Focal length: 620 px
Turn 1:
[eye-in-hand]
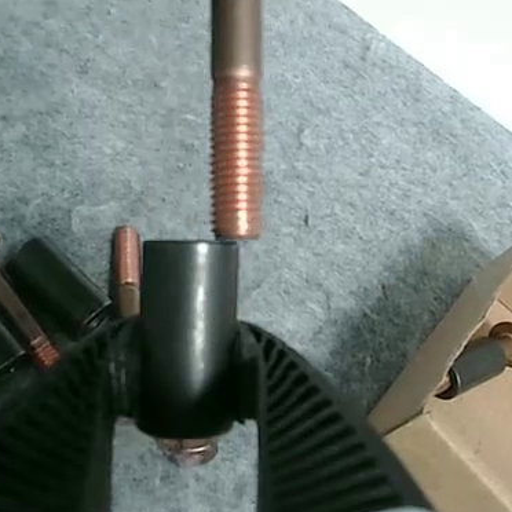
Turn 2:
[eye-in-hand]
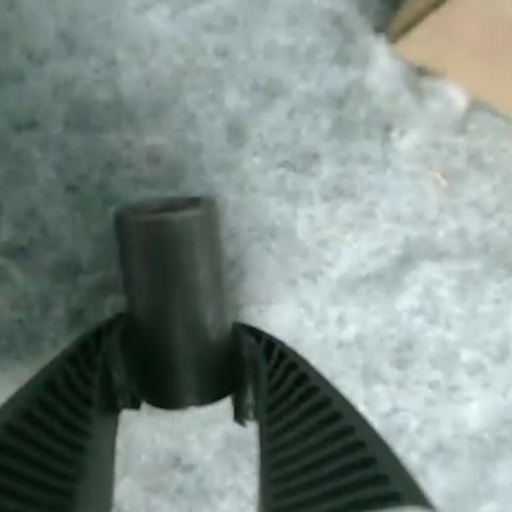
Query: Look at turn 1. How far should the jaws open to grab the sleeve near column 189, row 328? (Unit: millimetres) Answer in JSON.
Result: {"result_mm": 18}
